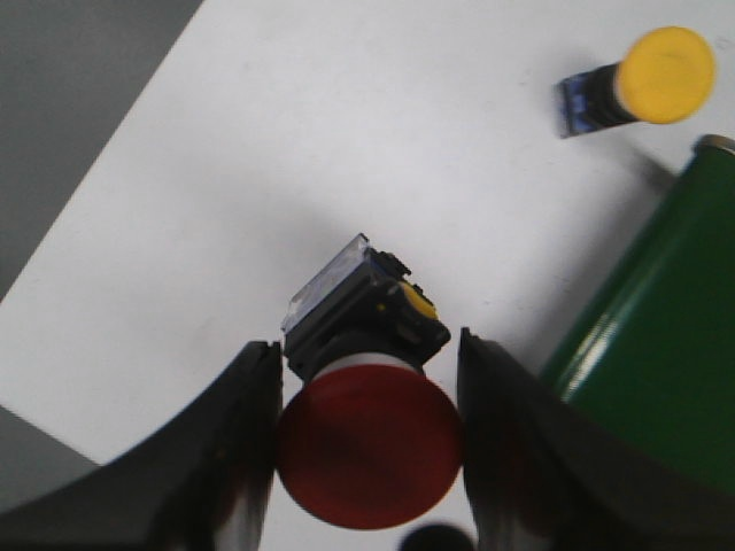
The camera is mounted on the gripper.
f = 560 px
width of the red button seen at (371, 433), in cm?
3.6 centimetres
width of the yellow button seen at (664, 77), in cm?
3.6 centimetres
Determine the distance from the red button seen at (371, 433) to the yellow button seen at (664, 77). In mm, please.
195 millimetres
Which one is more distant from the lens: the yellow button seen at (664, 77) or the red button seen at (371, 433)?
the yellow button
